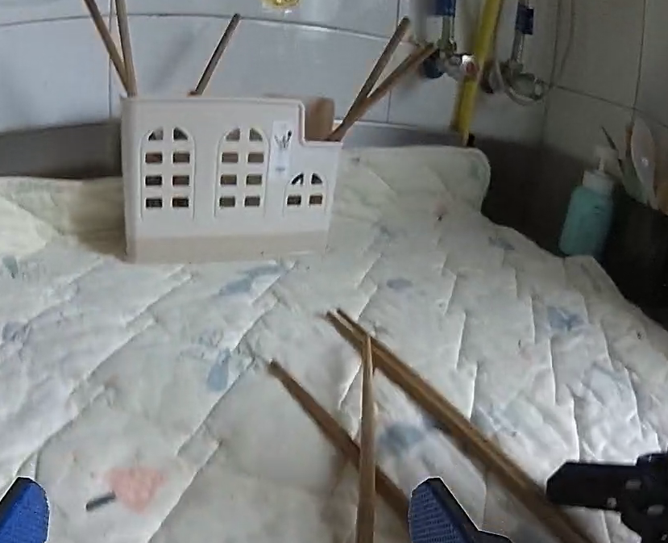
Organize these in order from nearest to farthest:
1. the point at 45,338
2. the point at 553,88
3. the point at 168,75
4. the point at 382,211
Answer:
the point at 45,338 < the point at 168,75 < the point at 382,211 < the point at 553,88

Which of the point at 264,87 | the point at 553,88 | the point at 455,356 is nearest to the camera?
the point at 455,356

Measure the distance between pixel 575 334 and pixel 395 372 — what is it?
20.6cm

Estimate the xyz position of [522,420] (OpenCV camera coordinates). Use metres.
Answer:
(0.120, 0.086, 0.283)

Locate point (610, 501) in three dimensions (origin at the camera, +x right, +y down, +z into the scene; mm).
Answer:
(133, 95, 185)

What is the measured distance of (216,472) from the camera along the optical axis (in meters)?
0.21

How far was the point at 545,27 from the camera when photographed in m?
0.68

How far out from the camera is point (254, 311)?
35.3 centimetres

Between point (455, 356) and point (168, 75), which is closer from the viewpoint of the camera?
point (455, 356)

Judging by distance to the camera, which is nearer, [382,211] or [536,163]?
[382,211]

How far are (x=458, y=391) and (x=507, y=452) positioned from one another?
0.06 metres

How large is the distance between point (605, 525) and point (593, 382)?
0.14 m

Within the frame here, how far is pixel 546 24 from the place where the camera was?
2.234ft

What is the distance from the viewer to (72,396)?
0.24 m

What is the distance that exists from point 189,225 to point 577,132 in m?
0.63

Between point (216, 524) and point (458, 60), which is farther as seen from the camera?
point (458, 60)

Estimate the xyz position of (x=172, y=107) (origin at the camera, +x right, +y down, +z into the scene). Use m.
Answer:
(-0.120, -0.132, 0.363)

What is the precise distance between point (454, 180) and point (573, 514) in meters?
0.51

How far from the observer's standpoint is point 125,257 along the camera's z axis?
409 millimetres

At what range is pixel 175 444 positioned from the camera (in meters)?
0.22

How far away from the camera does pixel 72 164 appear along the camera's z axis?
41.9cm

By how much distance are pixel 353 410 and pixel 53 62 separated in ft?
1.34

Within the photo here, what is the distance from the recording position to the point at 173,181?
38.9 centimetres
